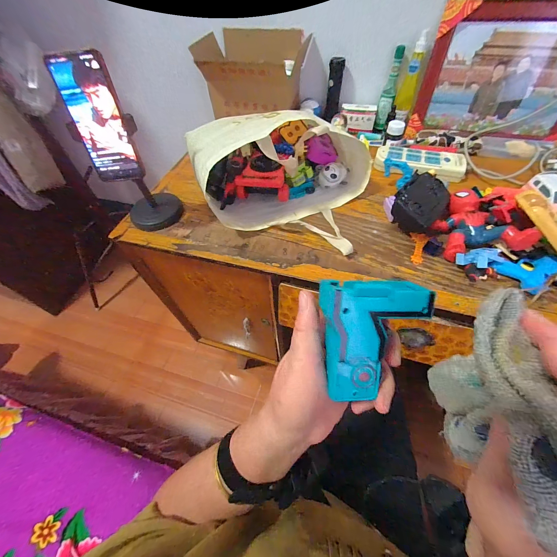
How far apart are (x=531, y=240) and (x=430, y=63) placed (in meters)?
0.51

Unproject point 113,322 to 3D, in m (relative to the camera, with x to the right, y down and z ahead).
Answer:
(-0.946, 0.253, 1.451)

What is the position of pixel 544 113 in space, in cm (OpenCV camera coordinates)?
(65.9, -40.9, 62.7)

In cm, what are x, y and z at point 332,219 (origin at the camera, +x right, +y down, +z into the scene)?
(11.5, -12.6, 54.0)

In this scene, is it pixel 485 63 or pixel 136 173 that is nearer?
pixel 136 173

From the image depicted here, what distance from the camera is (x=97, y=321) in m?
1.44

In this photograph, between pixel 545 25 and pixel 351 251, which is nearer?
pixel 351 251

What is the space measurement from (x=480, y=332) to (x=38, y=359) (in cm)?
182.2

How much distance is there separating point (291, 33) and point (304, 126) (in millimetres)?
316

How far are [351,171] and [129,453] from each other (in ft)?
2.77

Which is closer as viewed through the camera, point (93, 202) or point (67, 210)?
point (67, 210)

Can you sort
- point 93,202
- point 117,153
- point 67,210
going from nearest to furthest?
point 117,153, point 67,210, point 93,202

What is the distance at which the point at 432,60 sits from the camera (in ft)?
2.05

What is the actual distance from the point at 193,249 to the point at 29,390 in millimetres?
878

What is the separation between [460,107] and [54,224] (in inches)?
63.24

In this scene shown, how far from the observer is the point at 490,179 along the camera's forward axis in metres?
0.60

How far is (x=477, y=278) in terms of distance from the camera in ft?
1.42

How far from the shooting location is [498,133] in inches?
26.35

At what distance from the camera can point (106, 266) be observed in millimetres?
1404

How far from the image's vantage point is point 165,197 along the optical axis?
1.951ft

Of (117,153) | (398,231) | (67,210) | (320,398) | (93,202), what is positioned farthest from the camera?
(93,202)

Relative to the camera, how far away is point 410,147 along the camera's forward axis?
0.66 metres

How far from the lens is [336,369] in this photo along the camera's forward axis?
18.3cm
